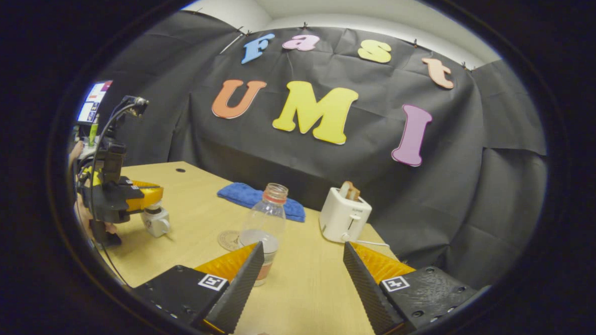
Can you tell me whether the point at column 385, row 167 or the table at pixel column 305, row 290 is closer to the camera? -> table at pixel column 305, row 290
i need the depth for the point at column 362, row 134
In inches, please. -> 25.3
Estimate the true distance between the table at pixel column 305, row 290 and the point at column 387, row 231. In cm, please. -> 54.9
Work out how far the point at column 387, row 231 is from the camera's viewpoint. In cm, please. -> 60.4
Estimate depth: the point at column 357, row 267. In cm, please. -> 9.3
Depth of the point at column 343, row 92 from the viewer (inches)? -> 26.4
